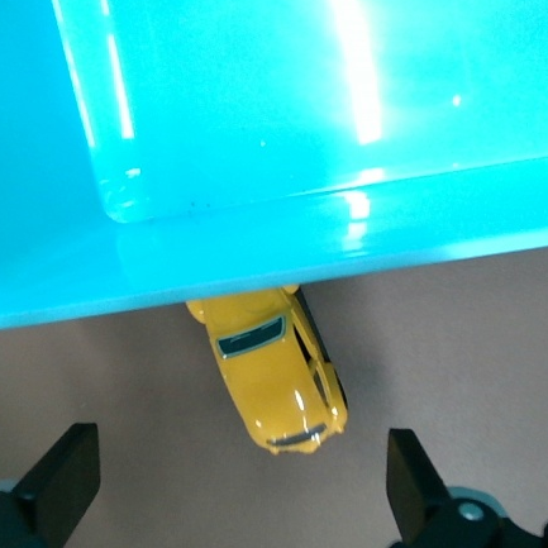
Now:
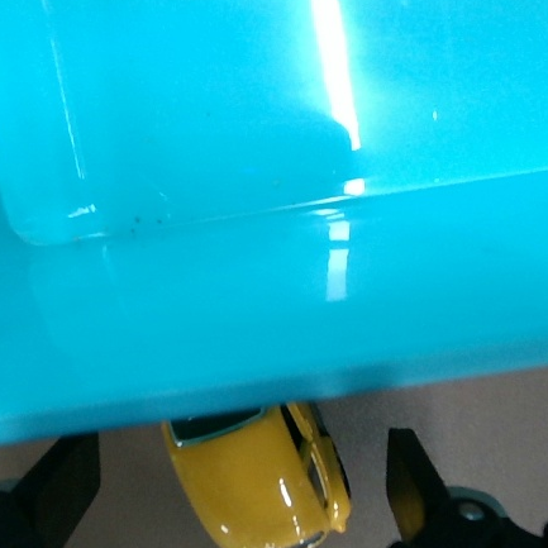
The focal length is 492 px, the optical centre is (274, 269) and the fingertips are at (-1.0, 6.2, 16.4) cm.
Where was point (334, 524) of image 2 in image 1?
[335, 426]
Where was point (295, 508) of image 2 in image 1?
[305, 406]
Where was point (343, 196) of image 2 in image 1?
[364, 182]
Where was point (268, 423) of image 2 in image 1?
[286, 342]
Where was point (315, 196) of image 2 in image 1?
[339, 182]
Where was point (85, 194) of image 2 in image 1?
[155, 185]
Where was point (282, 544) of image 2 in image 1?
[293, 432]
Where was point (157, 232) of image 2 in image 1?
[207, 212]
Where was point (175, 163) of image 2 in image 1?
[222, 163]
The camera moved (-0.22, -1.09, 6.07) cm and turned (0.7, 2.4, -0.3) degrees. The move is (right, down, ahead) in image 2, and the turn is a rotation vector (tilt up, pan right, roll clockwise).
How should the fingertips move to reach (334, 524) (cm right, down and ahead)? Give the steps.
Match in image 1: (335, 426)
Lens distortion: small
Without the rotation = (335, 426) rotated by (-0.7, -2.4, 0.3) degrees = (314, 432)
Shift in y = 432 - 524 = -92 px
Pixels from centre = 432 - 269 = 163 px
Depth = (focal length * move down - pixels from centre * move ahead) / shift = (492 * (-1.09) - 163 * 6.07) / (-92) = (-536.28 - 989.41) / (-92) = -1525.69 / (-92) = 16.6 cm
Right of the camera = (x - centre x) * depth / focal length = (334 - 274) * 16.6 / 492 = 2.0 cm
Down from the camera = (y - centre y) * depth / focal length = (524 - 269) * 16.6 / 492 = 8.6 cm
Offset = (right, down, depth) - fingertips = (2.0, 8.6, 16.6) - (-1.0, 6.2, 16.4) = (3.0, 2.4, 0.2) cm
Between the fingers? no
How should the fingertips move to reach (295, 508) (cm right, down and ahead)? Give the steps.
Match in image 1: (305, 406)
Lens distortion: small
Without the rotation = (305, 406) rotated by (-0.7, -2.4, 0.3) degrees = (284, 412)
Shift in y = 412 - 508 = -96 px
Pixels from centre = 412 - 269 = 143 px
Depth = (focal length * move down - pixels from centre * move ahead) / shift = (492 * (-1.09) - 143 * 6.07) / (-96) = (-536.28 - 868.01) / (-96) = -1404.29 / (-96) = 14.6 cm
Right of the camera = (x - centre x) * depth / focal length = (295 - 274) * 14.6 / 492 = 0.6 cm
Down from the camera = (y - centre y) * depth / focal length = (508 - 269) * 14.6 / 492 = 7.1 cm
Offset = (right, down, depth) - fingertips = (0.6, 7.1, 14.6) - (-1.0, 6.2, 16.4) = (1.6, 0.9, -1.8) cm
Between the fingers? yes
